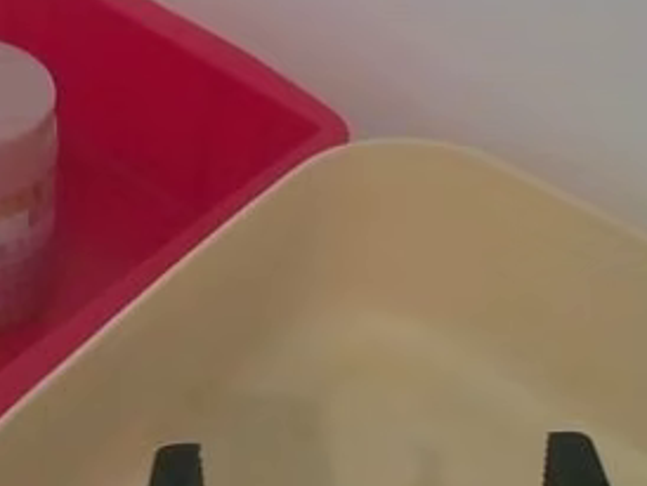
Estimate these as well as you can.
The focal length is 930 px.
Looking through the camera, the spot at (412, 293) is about 0.32 meters away.
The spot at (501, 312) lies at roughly 0.30 meters from the camera.
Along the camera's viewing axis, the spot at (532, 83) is 0.32 meters out.
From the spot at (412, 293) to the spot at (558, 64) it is 0.09 meters.
